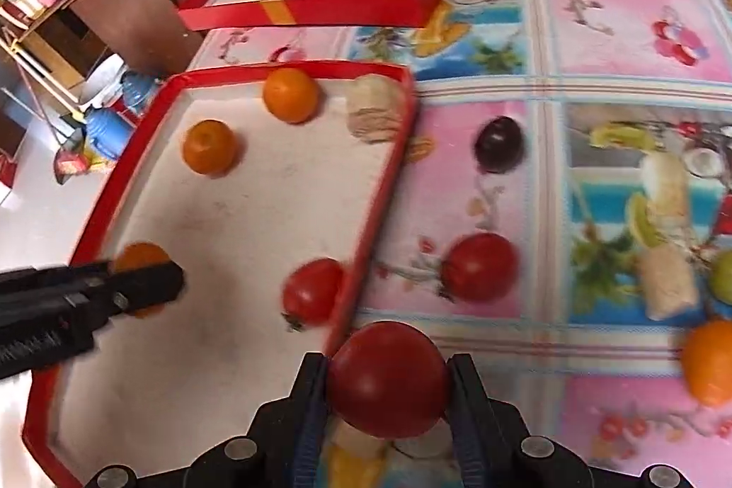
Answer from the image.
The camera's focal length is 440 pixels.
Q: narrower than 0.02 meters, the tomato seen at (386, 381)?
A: no
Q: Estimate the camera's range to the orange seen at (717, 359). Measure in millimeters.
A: 126 millimeters
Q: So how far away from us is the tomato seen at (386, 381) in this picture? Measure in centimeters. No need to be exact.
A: 10 centimeters
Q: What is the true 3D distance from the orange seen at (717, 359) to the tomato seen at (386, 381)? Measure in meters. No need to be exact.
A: 0.13 meters
